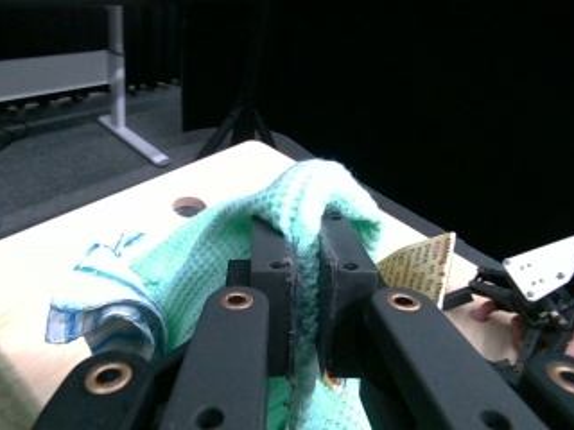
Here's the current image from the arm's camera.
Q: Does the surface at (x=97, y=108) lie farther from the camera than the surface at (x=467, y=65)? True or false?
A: True
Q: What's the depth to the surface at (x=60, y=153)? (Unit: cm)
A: 167.0 cm
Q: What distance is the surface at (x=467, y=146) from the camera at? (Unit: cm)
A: 100.8 cm
